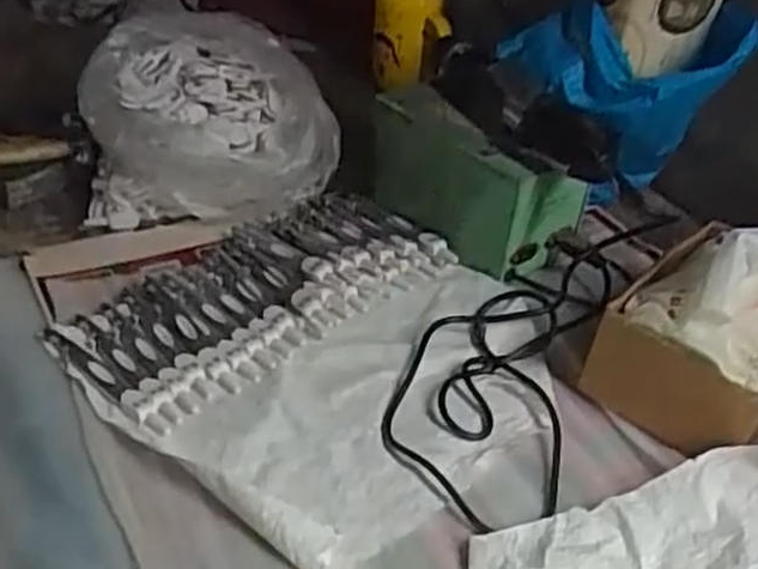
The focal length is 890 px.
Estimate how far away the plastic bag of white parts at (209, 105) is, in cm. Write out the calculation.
Edge pixels: (81, 117), (335, 117)
True size ≈ 21.0 cm
Apparent size = 335 - 81 = 254 px
Depth = focal length * true size / apparent size = 890 * 21.0 / 254 = 73.6 cm
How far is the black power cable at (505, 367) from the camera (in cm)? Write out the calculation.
Edge pixels: (601, 240), (479, 534)
True size ≈ 22.1 cm
Apparent size = sqrt((601 - 479)^2 + (534 - 240)^2) = 318 px
Depth = focal length * true size / apparent size = 890 * 22.1 / 318 = 61.9 cm
